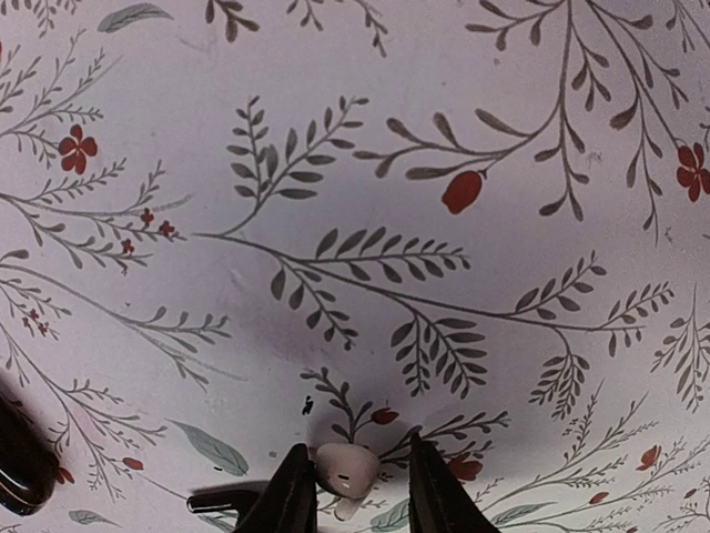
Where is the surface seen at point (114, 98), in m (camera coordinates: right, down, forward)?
(-0.063, -0.043, 0.078)

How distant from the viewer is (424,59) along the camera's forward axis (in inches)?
3.06

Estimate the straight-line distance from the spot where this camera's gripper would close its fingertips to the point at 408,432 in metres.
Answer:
0.015

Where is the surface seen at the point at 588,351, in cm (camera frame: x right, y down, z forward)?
(6.6, 2.5, 9.1)

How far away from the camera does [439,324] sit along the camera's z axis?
0.090 meters

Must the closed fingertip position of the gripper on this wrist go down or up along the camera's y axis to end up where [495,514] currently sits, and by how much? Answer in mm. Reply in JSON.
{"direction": "down", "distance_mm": 32}

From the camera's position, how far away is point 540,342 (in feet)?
0.297

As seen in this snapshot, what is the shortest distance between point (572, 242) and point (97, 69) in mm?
134

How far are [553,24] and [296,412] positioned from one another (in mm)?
122

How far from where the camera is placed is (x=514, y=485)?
0.100 meters

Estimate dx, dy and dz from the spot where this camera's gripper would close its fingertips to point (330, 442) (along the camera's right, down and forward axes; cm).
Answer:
(-0.8, -0.4, 0.2)

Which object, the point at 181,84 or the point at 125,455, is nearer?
the point at 181,84

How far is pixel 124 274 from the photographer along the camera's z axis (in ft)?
0.287

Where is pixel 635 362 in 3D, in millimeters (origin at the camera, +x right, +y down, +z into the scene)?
(86, 30, 92)

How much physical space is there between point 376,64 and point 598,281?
79 mm

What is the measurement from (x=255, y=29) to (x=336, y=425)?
0.336 ft

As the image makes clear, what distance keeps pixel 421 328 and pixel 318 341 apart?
2.5cm

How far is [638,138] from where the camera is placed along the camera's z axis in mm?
80

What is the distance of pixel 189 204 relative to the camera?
0.084m

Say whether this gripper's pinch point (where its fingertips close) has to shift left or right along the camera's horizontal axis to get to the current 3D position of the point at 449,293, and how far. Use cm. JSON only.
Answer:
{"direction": "right", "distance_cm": 2.1}

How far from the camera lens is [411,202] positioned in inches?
3.31

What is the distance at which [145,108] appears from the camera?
0.260 ft

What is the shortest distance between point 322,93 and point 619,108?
0.078 m

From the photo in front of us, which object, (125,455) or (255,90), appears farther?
(125,455)
